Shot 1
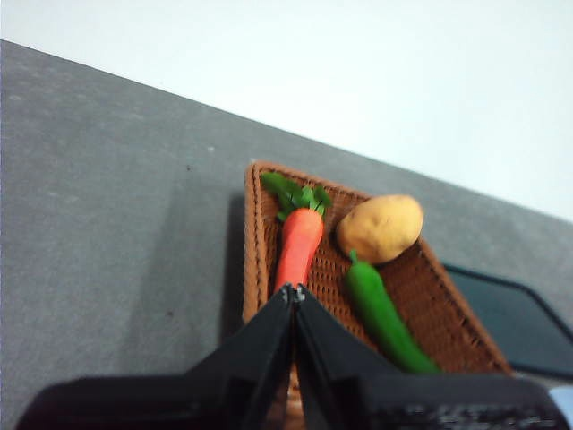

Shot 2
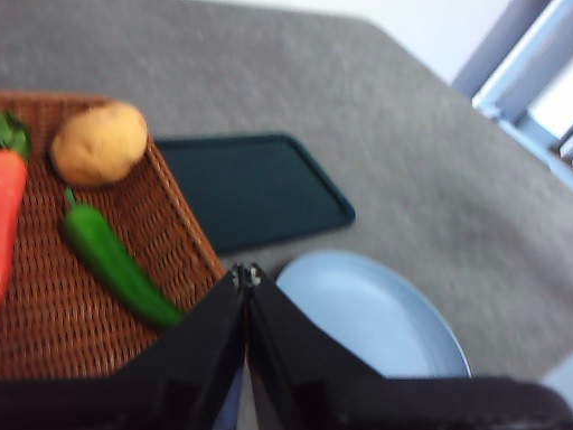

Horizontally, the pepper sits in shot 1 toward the right.
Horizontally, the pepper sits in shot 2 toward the left.
